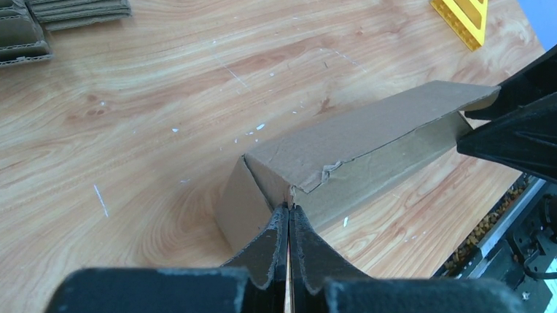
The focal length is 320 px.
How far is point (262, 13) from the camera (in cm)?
30.0
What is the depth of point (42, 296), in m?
0.183
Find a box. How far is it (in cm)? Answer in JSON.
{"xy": [326, 167], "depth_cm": 14.5}
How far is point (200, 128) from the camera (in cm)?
24.8
